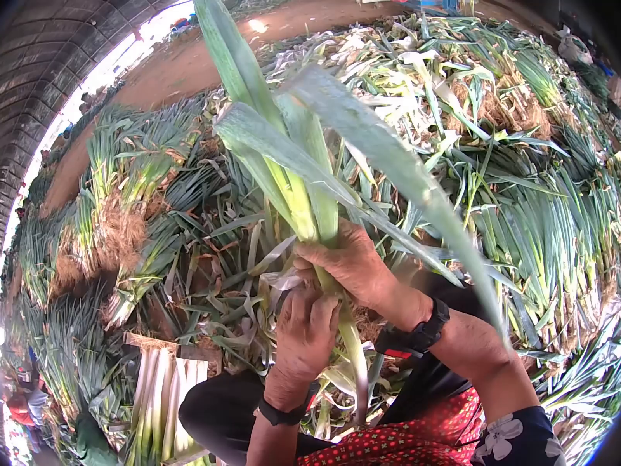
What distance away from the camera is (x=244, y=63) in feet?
0.82

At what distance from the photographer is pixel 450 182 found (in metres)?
0.84

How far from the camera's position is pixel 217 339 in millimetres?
655

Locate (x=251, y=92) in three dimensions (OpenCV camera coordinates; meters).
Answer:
(-0.072, -0.180, 0.260)

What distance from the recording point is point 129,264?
933 mm

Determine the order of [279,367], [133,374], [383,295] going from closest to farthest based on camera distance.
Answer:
[383,295]
[279,367]
[133,374]

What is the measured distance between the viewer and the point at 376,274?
248 mm

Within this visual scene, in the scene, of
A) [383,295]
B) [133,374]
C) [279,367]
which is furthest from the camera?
[133,374]

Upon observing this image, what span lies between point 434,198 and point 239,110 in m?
0.22

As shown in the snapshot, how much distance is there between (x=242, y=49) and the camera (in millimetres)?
243

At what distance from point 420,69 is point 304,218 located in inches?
40.52

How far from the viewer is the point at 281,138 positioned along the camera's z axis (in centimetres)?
23.3

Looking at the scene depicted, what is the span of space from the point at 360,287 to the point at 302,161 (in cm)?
14.7

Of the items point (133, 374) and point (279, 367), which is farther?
point (133, 374)

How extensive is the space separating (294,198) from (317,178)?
57mm

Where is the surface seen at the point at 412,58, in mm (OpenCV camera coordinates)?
(481, -806, 804)

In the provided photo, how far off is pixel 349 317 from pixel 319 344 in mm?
84

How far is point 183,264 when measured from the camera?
102.3 centimetres

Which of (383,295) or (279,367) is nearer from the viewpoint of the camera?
(383,295)

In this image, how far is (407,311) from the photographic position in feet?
0.79

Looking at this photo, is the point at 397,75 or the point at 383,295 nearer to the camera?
the point at 383,295

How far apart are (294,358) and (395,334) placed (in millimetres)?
140

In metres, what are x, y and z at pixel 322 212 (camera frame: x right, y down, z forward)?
(0.014, -0.024, 0.283)
